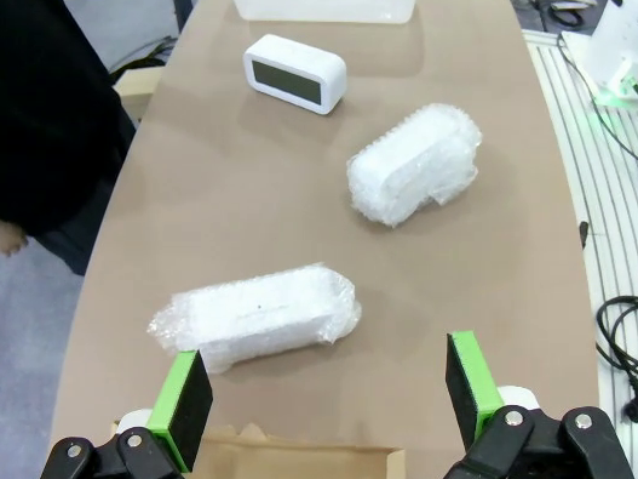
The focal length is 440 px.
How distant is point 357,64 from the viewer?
0.622 meters

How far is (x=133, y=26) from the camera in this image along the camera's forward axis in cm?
223.3

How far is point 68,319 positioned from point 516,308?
1.589 metres

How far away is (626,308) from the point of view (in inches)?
21.90

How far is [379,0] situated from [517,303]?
48.8 centimetres

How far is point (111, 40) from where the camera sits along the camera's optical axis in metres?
2.191

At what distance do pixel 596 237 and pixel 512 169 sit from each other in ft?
0.784

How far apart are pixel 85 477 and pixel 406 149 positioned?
1.347 ft

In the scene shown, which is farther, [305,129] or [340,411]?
[305,129]

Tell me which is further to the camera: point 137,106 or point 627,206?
point 137,106

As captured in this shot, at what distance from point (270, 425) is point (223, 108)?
0.422 m

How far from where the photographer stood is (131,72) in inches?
65.27

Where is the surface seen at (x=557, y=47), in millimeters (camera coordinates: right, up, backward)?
(542, 432, -831)

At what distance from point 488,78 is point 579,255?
30.1 centimetres

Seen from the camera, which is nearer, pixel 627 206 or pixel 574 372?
pixel 574 372

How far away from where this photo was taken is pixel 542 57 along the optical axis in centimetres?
81.5

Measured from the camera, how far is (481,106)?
576mm

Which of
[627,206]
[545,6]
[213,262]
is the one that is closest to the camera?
[213,262]

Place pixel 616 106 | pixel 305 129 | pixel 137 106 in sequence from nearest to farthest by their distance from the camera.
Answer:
pixel 305 129, pixel 616 106, pixel 137 106

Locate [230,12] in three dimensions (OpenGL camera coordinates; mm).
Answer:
(-160, 406, -709)

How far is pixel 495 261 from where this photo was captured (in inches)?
18.43

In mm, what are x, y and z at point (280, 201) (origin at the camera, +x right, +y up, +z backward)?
(-46, 44, -519)

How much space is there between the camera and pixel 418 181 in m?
0.448
